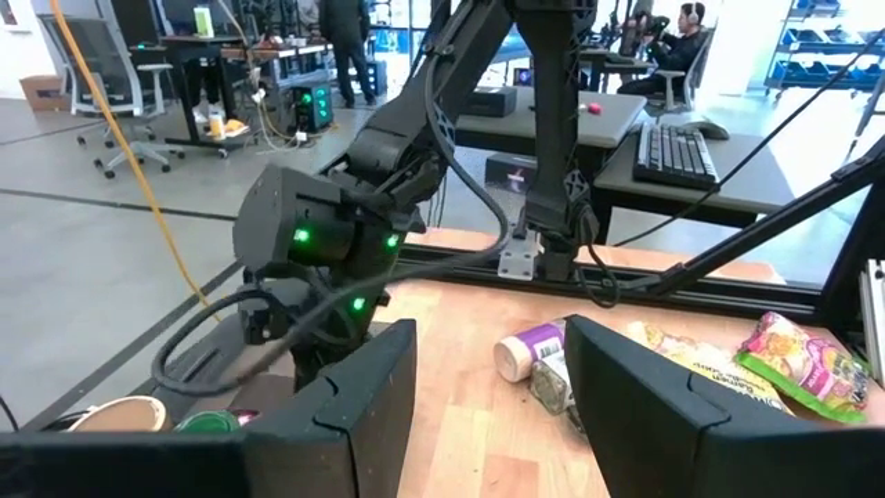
Operator: how far left or right do the fingers have to go to be in line with the yellow ramen packet at x=696, y=354
Measure in cm. Number only. Use signs: + is right.
Robot: +24.4
Operator: Determine if the end effector, advanced 12 cm along its pointing direction, would still be short of the yellow ramen packet at x=696, y=354. Yes or no?
Robot: Yes
